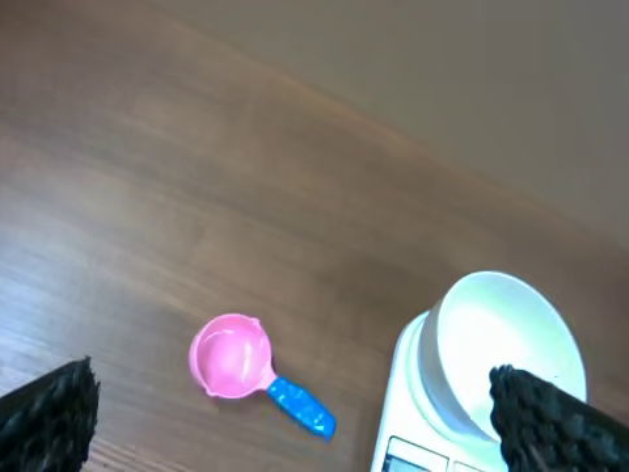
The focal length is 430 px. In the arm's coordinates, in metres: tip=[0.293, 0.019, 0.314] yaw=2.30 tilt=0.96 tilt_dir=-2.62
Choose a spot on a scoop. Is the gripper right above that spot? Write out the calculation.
Scoop: pixel (231, 367)
Going straight down, the gripper lands at: (192, 436)
Offset right in the image ~ 0.029 m
Offset up in the image ~ 0.061 m
Image right, in the arm's axes = (cos(yaw), sin(yaw)) = (cos(2.30), sin(2.30)) = (-0.666, 0.746)
Image up, in the arm's axes = (-sin(yaw), cos(yaw)) = (-0.746, -0.666)
Move = offset right * image right + offset up * image up = 0.029 * (-0.666, 0.746) + 0.061 * (-0.746, -0.666) = (-0.065, -0.019) m
Goal = tip + move = (0.293, 0.019) + (-0.065, -0.019) = (0.228, 0.000) m
Distance to move = sqrt((-0.065)**2 + (-0.019)**2) = 0.068 m
Lined up (within 0.02 m)? 0.068 >= 0.02, so no
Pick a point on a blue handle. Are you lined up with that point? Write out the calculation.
Blue handle: pixel (295, 400)
Going straight down, the gripper lands at: (192, 436)
Offset right in the image ~ 0.090 m
Offset up in the image ~ 0.033 m
Image right, in the arm's axes = (cos(yaw), sin(yaw)) = (cos(2.30), sin(2.30)) = (-0.666, 0.746)
Image up, in the arm's axes = (-sin(yaw), cos(yaw)) = (-0.746, -0.666)
Move = offset right * image right + offset up * image up = 0.090 * (-0.666, 0.746) + 0.033 * (-0.746, -0.666) = (-0.085, 0.045) m
Goal = tip + move = (0.293, 0.019) + (-0.085, 0.045) = (0.208, 0.064) m
Distance to move = sqrt((-0.085)**2 + 0.045**2) = 0.096 m
Lined up (within 0.02 m)? 0.096 >= 0.02, so no
